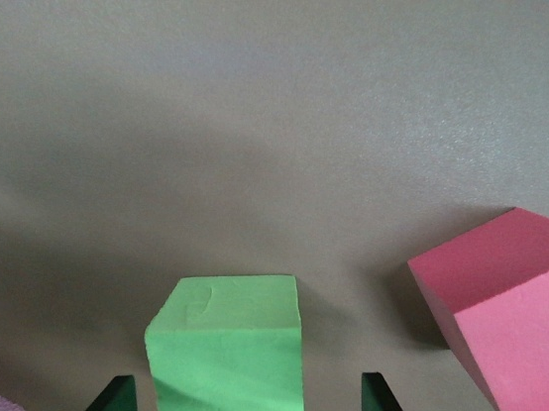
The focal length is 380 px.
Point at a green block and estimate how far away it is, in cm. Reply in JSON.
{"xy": [223, 341], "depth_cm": 14.2}
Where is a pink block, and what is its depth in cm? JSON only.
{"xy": [504, 287], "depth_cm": 13.9}
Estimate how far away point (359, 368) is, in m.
0.21
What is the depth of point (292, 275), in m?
0.20
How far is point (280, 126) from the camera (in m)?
0.18
